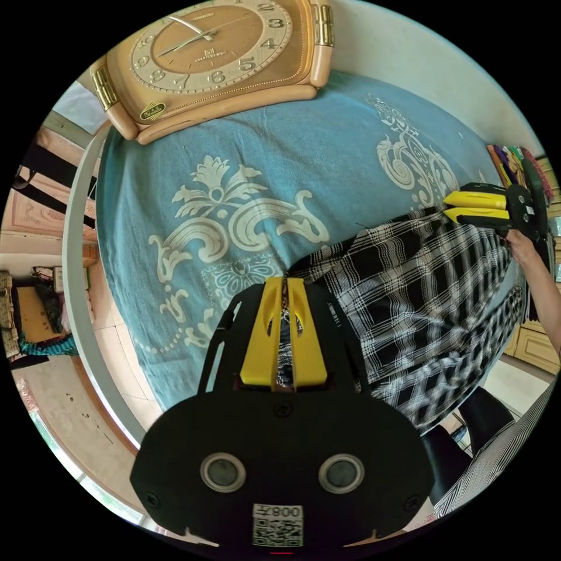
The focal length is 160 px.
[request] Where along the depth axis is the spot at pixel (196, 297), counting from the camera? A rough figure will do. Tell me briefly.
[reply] I'd say 212 mm.
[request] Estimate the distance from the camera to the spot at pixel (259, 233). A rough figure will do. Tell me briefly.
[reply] The depth is 210 mm.
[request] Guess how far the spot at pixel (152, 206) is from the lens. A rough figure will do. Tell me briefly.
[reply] 197 mm, roughly.
